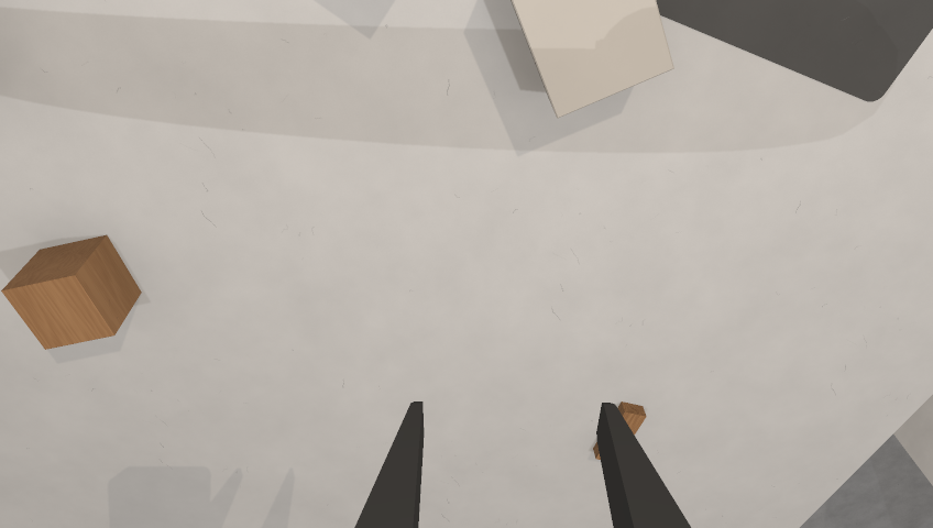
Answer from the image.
Can you tell me the distance from the gripper's fingers to the box seen at (x=593, y=47)?

30.3 centimeters.

Are my finger tips less than 20 centimeters off from point (x=835, y=30)?

No.

how far do I still have to push forward to be even with the block seen at (x=74, y=293)

27.2 centimeters.

How far am I from point (x=779, y=217), measured at the fingertips?

44.6 centimeters.

